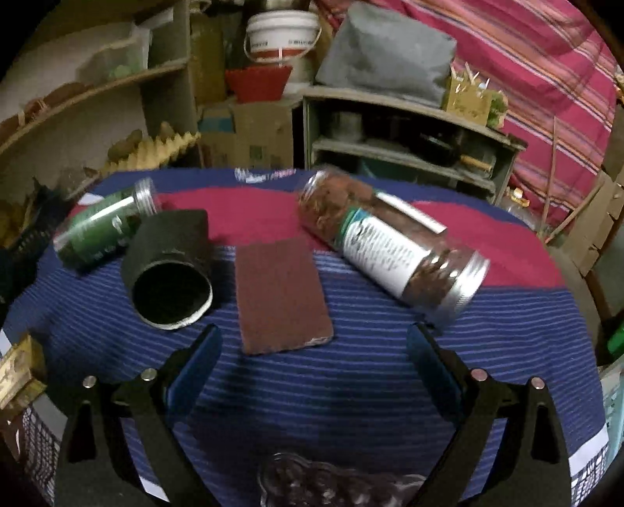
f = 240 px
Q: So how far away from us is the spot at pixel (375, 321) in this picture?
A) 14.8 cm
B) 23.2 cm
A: A
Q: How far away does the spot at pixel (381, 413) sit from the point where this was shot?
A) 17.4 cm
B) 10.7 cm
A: B
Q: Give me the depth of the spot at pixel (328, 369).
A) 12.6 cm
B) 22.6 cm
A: A
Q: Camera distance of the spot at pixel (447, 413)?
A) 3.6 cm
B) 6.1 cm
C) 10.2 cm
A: B
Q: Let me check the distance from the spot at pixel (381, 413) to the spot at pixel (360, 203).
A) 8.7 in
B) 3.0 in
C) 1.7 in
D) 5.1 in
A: D
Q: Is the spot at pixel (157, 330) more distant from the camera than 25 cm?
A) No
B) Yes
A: A
